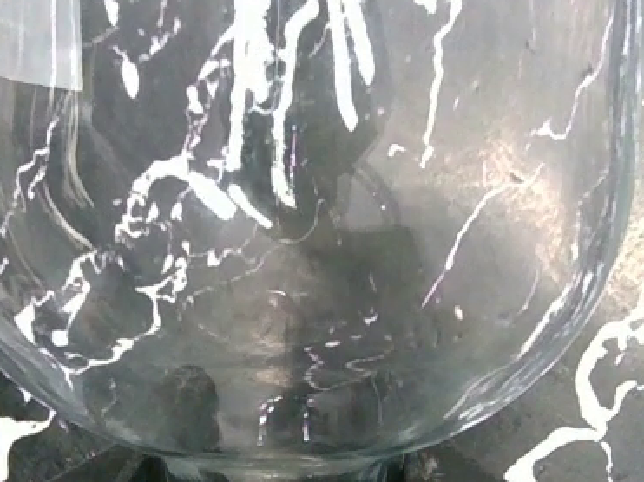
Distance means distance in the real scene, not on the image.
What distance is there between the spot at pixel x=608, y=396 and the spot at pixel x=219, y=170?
Straight line: 5.8 in.
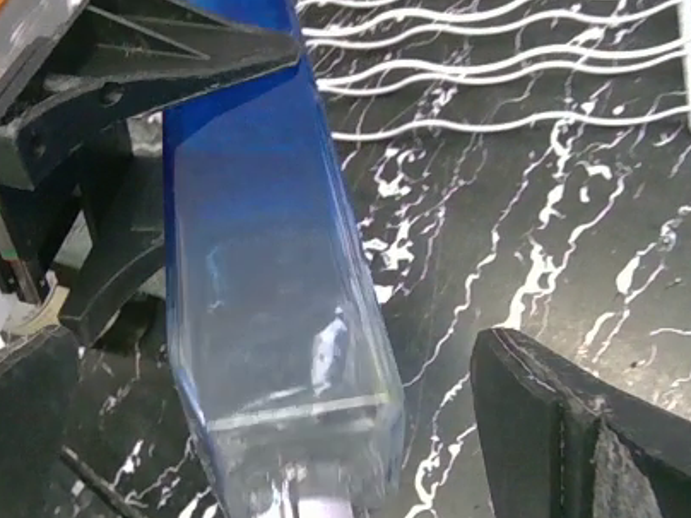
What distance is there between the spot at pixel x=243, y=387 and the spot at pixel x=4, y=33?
Straight line: 25.8 in.
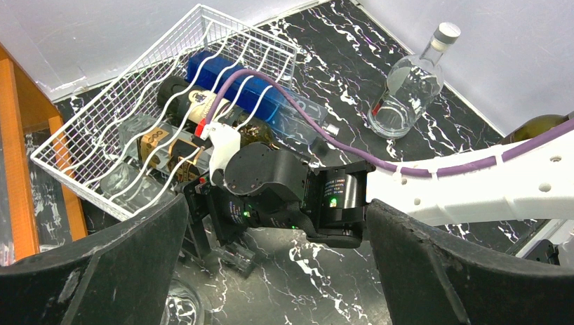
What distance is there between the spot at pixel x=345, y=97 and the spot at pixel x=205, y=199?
Straight line: 16.5 in.
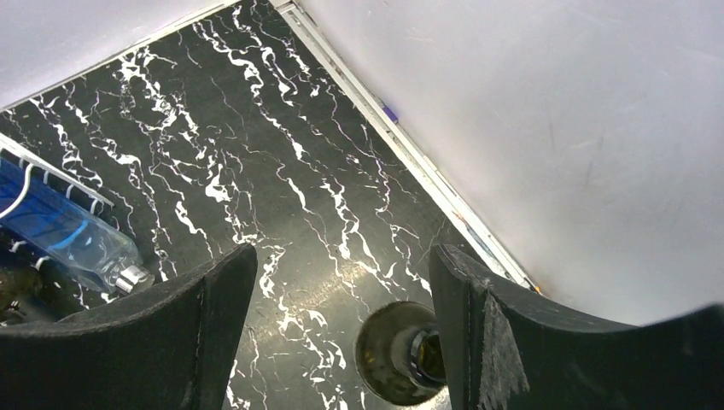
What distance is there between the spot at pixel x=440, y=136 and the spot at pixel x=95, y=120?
Straight line: 19.7 in.
